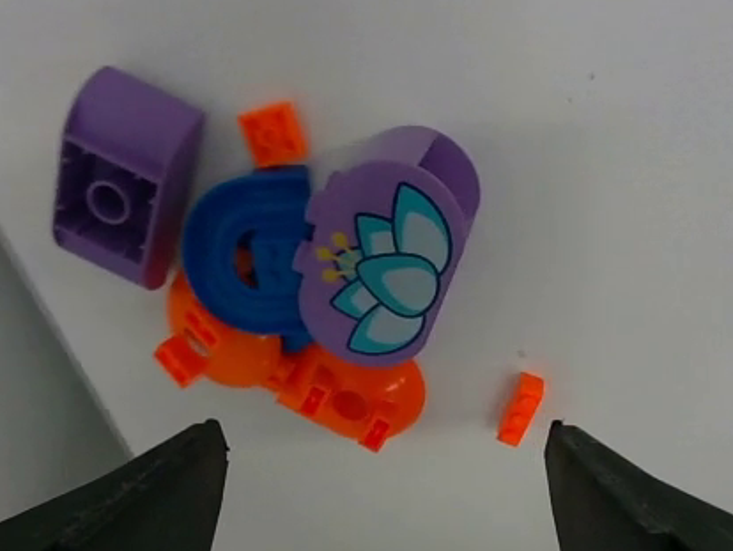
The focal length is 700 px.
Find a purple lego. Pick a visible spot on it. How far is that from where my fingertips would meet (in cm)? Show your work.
Where the fingertips would meet: at (382, 440), depth ~ 14.9 cm
Purple lego: at (130, 140), depth ~ 19.2 cm
Ahead = object depth - fingertip depth = 19.2 - 14.9 = 4.3 cm
Right of the fingertips ~ -7.2 cm
Down from the fingertips ~ -7.8 cm
Straight-line distance = sqrt(ahead**2 + right**2 + down**2) = sqrt(4.3**2 + (-7.2)**2 + (-7.8)**2) = 11.5 cm
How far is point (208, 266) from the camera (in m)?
0.21
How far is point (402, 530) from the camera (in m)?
0.28
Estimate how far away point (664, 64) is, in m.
0.17
